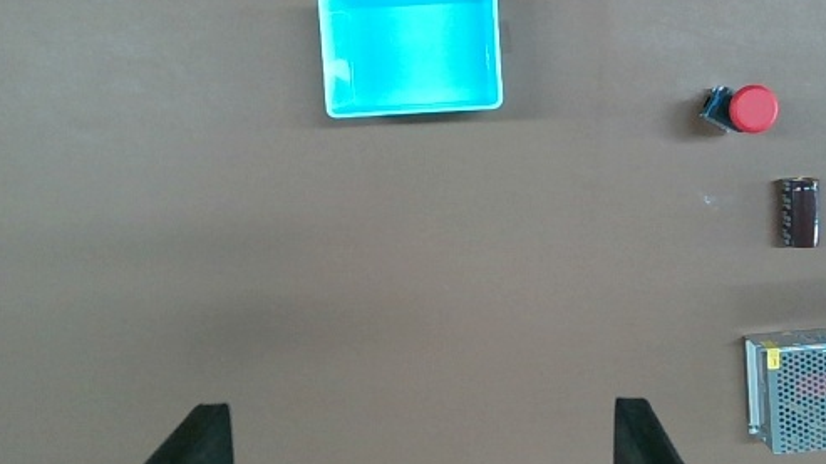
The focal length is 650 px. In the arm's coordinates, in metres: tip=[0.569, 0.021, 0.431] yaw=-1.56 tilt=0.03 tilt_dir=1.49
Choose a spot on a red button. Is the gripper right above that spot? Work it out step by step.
Red button: at (746, 111)
Spot straight below the gripper: (471, 198)
Gap right in the picture ≈ 0.222 m
Gap up in the picture ≈ 0.077 m
Picture right, in the arm's axes = (cos(yaw), sin(yaw)) = (cos(-1.56), sin(-1.56)) = (0.011, -1.000)
Picture up, in the arm's axes = (-sin(yaw), cos(yaw)) = (1.000, 0.011)
Move = gap right × picture right + gap up × picture up = 0.222 × (0.011, -1.000) + 0.077 × (1.000, 0.011) = (0.079, -0.221) m
Goal = tip + move = (0.569, 0.021) + (0.079, -0.221) = (0.648, -0.200) m
Distance to move = √(0.079² + (-0.221)²) = 0.235 m
Lined up (within 0.02 m)? 0.235 ≥ 0.02, so no
